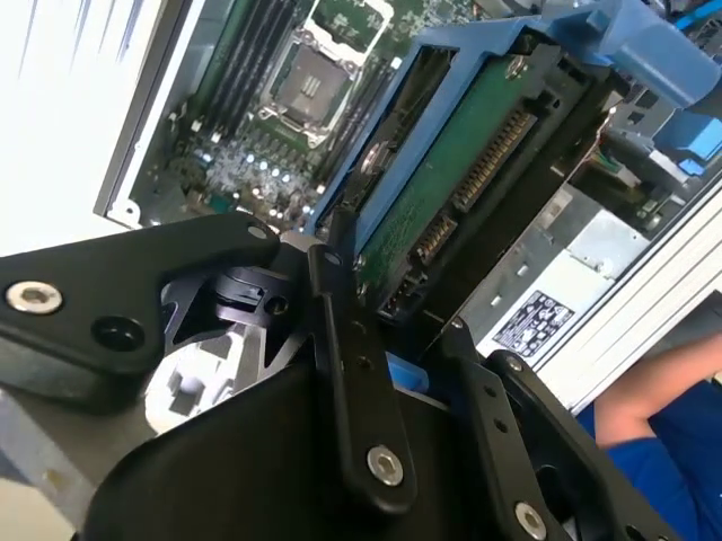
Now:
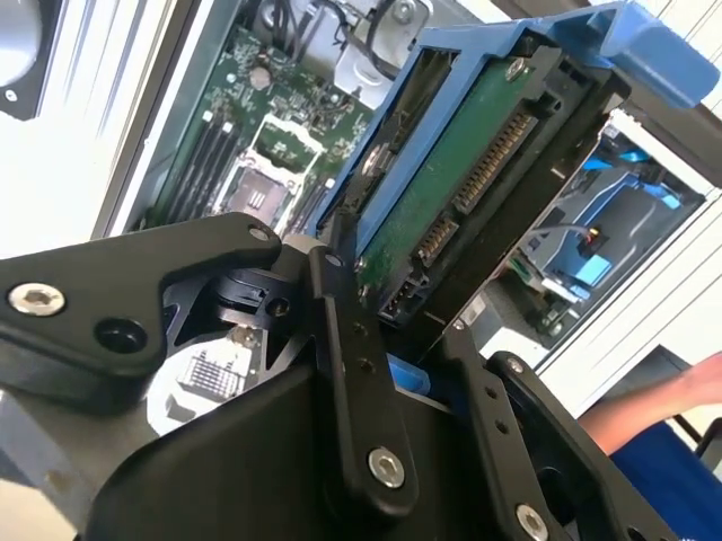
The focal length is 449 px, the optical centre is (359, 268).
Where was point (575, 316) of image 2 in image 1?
[678, 203]
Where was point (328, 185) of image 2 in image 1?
[395, 66]
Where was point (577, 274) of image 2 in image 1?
[690, 145]
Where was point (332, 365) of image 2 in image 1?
on the gripper
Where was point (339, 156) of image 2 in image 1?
[405, 33]
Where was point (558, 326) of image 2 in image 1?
[656, 218]
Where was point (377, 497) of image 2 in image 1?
on the gripper
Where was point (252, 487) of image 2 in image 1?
on the gripper
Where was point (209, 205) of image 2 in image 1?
[257, 92]
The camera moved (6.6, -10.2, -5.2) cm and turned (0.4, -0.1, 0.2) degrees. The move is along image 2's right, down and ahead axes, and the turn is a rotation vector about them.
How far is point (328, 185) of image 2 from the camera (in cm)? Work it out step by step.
Match in image 1: (395, 66)
Lens distortion: small
Corrected for the turn = (395, 66) rotated by (-0.4, 0.1, -0.2) degrees = (395, 70)
Shift in y = 70 - 185 = -115 px
Pixels from centre = 70 - 268 = -198 px
Depth = (focal length * move down - pixels from centre * move ahead) / shift = (449 * (-10.2) - (-198) * (-5.2)) / (-115) = (-4579.8 - 1029.6) / (-115) = -5609.4 / (-115) = 48.8 cm
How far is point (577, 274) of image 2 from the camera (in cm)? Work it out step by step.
Match in image 1: (690, 145)
Lens distortion: small
Corrected for the turn = (690, 145) rotated by (-0.4, 0.1, -0.2) degrees = (690, 147)
Shift in y = 147 - 274 = -127 px
Pixels from centre = 147 - 268 = -121 px
Depth = (focal length * move down - pixels from centre * move ahead) / shift = (449 * (-10.2) - (-121) * (-5.2)) / (-127) = (-4579.8 - 629.2) / (-127) = -5209 / (-127) = 41.0 cm
